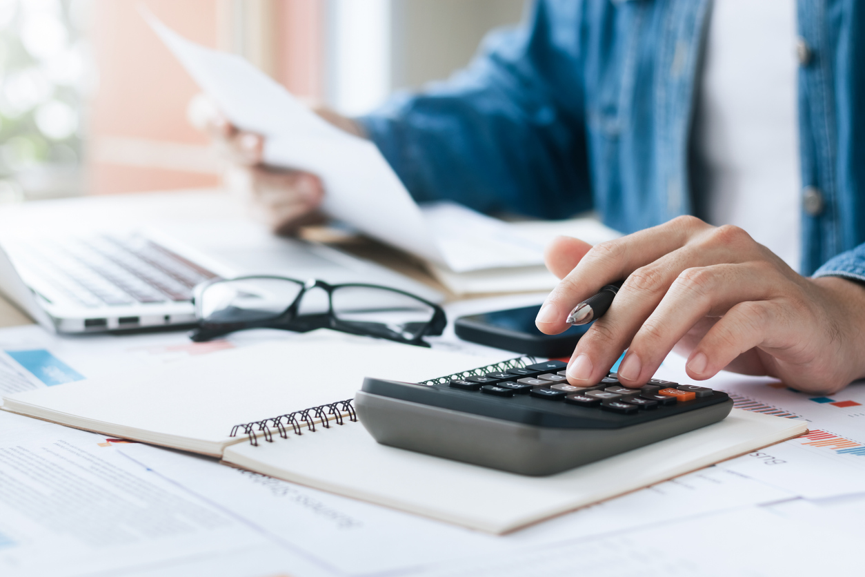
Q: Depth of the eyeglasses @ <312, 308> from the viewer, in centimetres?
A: about 65.9cm
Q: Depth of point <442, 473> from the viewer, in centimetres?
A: about 44.6cm
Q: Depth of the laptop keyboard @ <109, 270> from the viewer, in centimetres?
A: about 73.3cm
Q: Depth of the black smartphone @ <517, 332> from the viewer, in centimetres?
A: about 61.3cm
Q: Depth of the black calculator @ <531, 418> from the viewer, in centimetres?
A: about 43.5cm
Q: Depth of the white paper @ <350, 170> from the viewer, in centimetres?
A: about 76.6cm
